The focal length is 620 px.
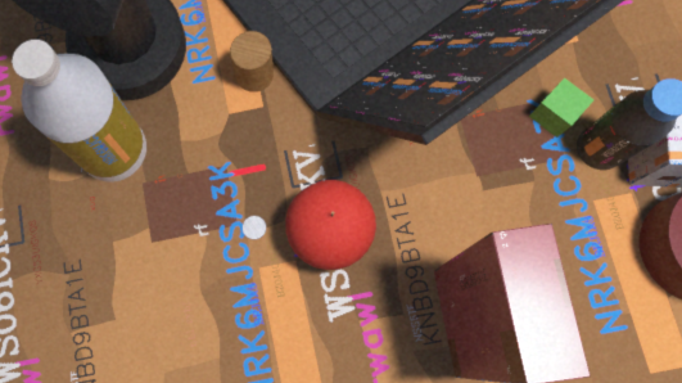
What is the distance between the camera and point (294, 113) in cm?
62.8

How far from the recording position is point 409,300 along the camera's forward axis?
587mm

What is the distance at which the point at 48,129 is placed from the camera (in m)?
0.464

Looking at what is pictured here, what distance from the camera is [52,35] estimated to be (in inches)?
24.99

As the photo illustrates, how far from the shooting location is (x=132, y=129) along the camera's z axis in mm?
558

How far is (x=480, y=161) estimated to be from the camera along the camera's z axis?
2.055 feet

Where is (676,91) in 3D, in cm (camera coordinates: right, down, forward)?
(25.4, -7.6, 52.5)

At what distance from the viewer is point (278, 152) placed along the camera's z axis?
61.6cm

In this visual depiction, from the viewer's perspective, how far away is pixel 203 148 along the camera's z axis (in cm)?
61.2

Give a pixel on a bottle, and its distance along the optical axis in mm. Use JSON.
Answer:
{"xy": [633, 124], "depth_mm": 547}

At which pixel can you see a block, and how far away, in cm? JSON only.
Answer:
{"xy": [561, 108], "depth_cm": 60.9}

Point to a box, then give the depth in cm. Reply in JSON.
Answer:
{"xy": [511, 310], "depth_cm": 40.7}
